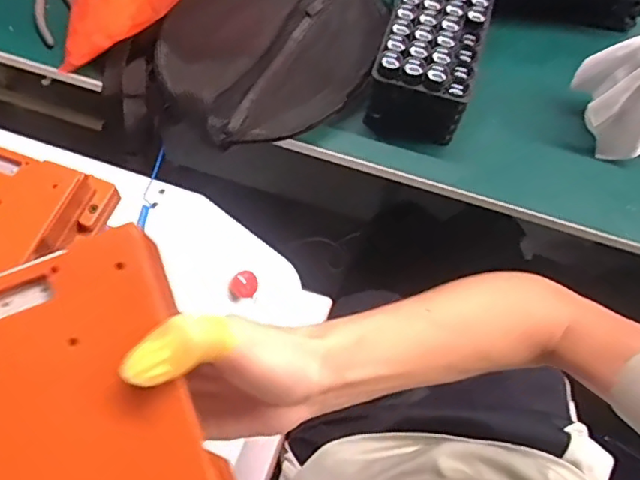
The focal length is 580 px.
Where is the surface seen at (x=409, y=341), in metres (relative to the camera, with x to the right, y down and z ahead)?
(0.056, 0.064, 0.363)

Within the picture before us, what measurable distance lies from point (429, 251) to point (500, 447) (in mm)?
405

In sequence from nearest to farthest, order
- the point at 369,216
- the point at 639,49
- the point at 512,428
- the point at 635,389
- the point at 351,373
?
the point at 351,373 → the point at 635,389 → the point at 639,49 → the point at 512,428 → the point at 369,216

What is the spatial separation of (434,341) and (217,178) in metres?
1.01

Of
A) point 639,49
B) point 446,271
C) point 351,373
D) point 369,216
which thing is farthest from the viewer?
point 369,216

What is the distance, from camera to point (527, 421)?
0.63 metres

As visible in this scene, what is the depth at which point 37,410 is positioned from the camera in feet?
0.79

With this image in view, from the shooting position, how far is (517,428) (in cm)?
63.0

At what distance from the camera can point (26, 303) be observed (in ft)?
0.83

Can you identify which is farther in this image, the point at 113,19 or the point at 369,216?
the point at 369,216

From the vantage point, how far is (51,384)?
24.4 cm

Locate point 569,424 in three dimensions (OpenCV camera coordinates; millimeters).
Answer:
(280, 206, 648)

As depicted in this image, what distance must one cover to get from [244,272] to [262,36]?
26.7 centimetres

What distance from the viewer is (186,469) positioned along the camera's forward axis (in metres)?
0.23

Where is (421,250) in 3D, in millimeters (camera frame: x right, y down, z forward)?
(168, 17, 960)

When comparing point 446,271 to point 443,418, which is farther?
point 446,271

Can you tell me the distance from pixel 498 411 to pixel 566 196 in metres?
0.24

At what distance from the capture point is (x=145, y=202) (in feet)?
1.91

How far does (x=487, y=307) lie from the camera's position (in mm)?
399

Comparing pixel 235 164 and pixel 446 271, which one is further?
pixel 235 164

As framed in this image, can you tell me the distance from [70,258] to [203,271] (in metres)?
0.35

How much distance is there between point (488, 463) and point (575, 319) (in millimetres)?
218

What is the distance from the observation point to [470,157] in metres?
0.62
